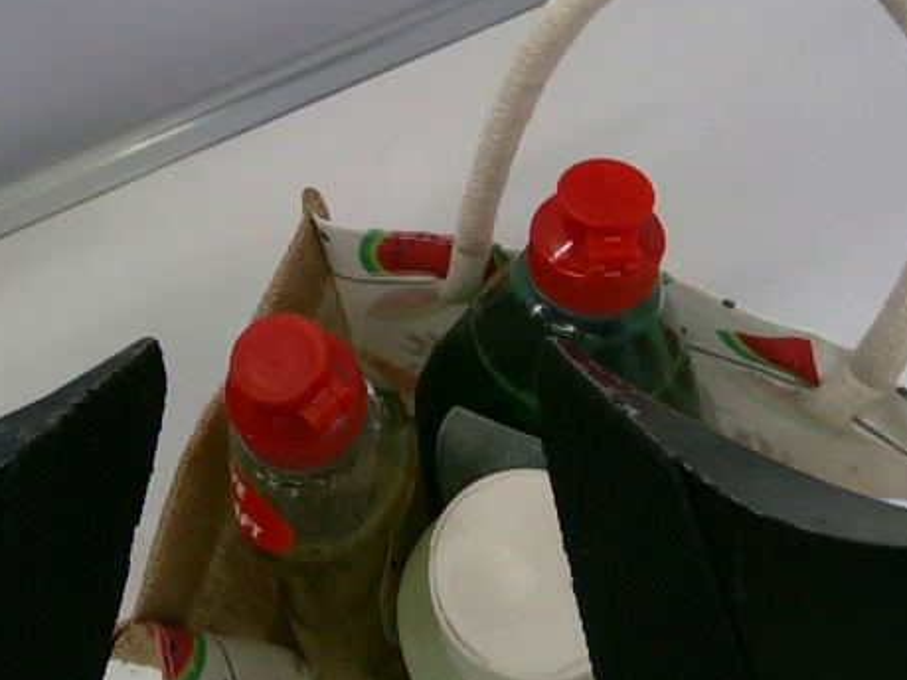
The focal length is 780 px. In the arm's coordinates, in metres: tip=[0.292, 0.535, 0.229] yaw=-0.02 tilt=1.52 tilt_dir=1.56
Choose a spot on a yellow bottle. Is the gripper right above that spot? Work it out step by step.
Yellow bottle: pixel (303, 453)
Where the gripper would land: (355, 386)
Offset right in the picture ~ -0.012 m
Offset up in the picture ~ -0.010 m
Picture right, in the arm's axes = (cos(yaw), sin(yaw)) = (cos(-0.02), sin(-0.02)) = (1.000, -0.020)
Picture up, in the arm's axes = (-sin(yaw), cos(yaw)) = (0.020, 1.000)
Move = offset right * picture right + offset up * picture up = -0.012 * (1.000, -0.020) + (-0.010) * (0.020, 1.000) = (-0.012, -0.010) m
New position = tip + move = (0.292, 0.535) + (-0.012, -0.010) = (0.280, 0.525) m
Distance to move = sqrt((-0.012)**2 + (-0.010)**2) = 0.016 m
Lined up (within 0.02 m)? 0.016 < 0.02, so yes
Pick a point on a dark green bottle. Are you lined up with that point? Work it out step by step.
Dark green bottle: pixel (576, 307)
Where the gripper would land: (355, 386)
Offset right in the picture ~ 0.049 m
Offset up in the picture ~ 0.021 m
Picture right, in the arm's axes = (cos(yaw), sin(yaw)) = (cos(-0.02), sin(-0.02)) = (1.000, -0.020)
Picture up, in the arm's axes = (-sin(yaw), cos(yaw)) = (0.020, 1.000)
Move = offset right * picture right + offset up * picture up = 0.049 * (1.000, -0.020) + 0.021 * (0.020, 1.000) = (0.049, 0.020) m
New position = tip + move = (0.292, 0.535) + (0.049, 0.020) = (0.341, 0.555) m
Distance to move = sqrt(0.049**2 + 0.020**2) = 0.053 m
Lined up (within 0.02 m)? 0.053 >= 0.02, so no
